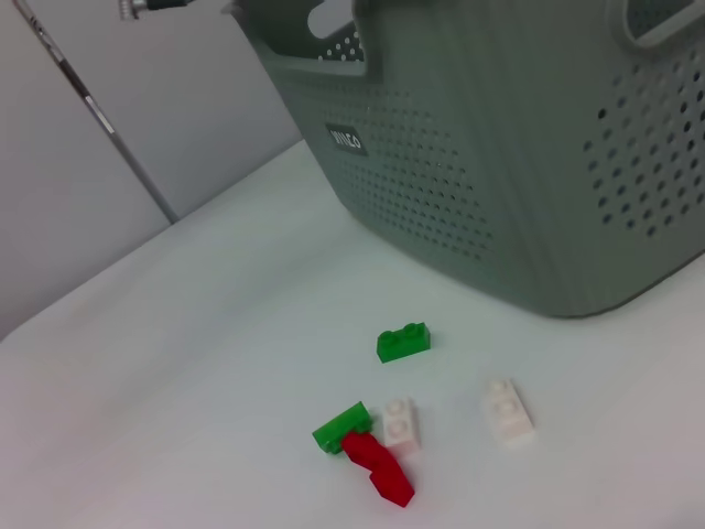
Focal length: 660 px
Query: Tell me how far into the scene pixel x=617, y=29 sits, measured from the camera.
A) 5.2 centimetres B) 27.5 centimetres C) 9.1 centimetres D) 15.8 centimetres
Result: B) 27.5 centimetres
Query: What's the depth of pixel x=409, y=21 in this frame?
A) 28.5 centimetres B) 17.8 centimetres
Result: A) 28.5 centimetres
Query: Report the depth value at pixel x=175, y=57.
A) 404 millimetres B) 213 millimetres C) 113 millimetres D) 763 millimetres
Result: D) 763 millimetres
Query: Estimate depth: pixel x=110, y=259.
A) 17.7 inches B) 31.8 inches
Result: B) 31.8 inches
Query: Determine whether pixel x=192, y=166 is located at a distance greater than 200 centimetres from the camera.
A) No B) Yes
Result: A) No
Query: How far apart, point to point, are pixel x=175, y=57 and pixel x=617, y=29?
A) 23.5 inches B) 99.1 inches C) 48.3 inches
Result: A) 23.5 inches
